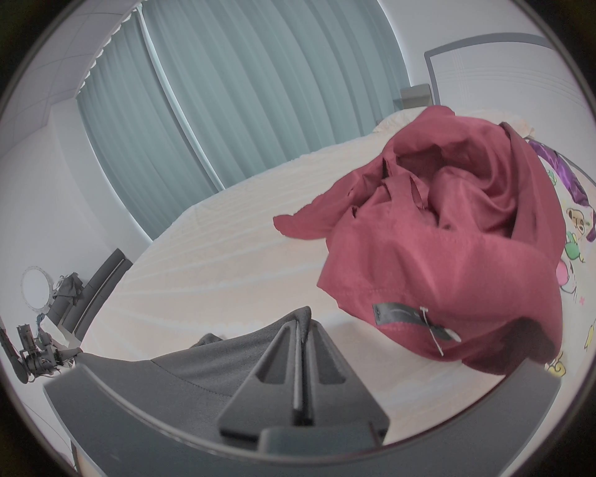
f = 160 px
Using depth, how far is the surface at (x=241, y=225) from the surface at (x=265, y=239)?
14.4 centimetres
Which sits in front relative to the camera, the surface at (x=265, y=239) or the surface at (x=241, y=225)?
The surface at (x=265, y=239)
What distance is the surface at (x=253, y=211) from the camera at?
46.6 centimetres
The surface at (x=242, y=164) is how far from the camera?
128.6 centimetres
